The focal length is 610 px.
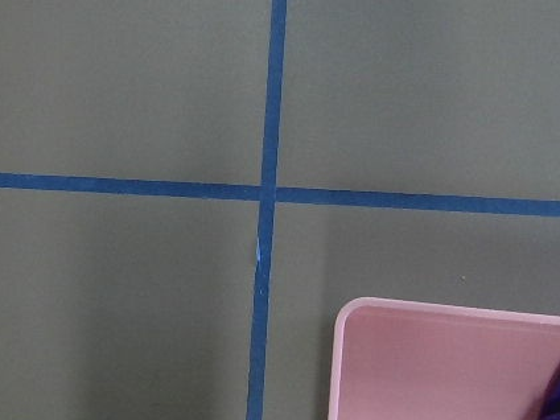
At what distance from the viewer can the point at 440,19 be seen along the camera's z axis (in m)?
0.411

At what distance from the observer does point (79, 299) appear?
15.46 inches

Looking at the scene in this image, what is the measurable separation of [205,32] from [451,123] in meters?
0.174

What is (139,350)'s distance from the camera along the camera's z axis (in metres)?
0.389

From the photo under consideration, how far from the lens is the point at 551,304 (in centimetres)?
38.9

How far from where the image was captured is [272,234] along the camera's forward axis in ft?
1.300

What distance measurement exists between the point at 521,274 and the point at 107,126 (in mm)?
284

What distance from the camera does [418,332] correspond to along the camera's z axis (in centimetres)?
38.6

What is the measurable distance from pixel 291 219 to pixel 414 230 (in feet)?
0.258

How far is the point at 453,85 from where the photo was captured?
0.406 m

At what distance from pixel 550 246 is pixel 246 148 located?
0.662ft

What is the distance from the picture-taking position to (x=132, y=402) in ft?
1.263

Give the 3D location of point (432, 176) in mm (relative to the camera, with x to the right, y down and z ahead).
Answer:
(98, -22, 399)

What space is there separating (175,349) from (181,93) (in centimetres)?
16.9

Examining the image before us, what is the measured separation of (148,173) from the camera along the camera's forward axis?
15.81 inches

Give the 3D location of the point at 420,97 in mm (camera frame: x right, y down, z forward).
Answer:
(92, -74, 405)

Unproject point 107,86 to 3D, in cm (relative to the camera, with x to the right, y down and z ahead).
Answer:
(-11.7, -8.4, 40.8)
